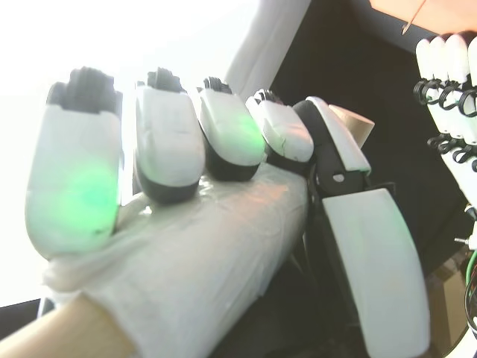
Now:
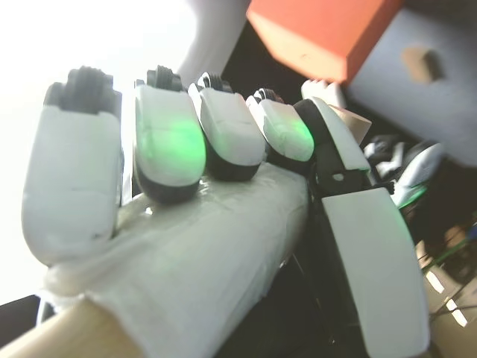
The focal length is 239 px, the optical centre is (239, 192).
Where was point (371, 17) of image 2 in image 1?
out of view
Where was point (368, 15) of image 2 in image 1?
out of view
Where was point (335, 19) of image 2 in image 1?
out of view
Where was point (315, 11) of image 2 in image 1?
out of view
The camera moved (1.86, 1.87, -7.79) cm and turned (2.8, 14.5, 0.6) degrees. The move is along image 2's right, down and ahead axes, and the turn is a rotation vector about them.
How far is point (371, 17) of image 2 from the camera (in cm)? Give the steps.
Match in image 1: out of view, so can't triangulate
Depth ≈ 17.5 cm
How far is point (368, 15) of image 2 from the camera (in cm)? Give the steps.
Match in image 1: out of view, so can't triangulate
Depth ≈ 17.5 cm
